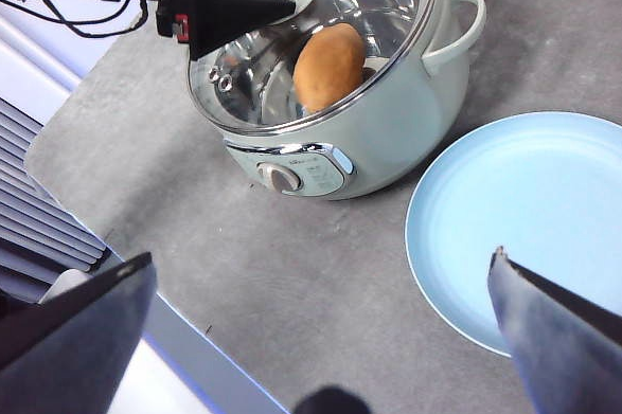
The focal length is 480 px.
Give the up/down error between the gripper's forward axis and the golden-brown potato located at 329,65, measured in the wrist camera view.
up 0.8 centimetres
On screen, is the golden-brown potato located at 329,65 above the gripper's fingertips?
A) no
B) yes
B
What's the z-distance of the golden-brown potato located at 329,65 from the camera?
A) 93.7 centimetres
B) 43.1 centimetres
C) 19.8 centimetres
B
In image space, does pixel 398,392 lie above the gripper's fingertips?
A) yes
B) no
B
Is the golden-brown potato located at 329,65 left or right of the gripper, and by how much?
right 0.5 centimetres
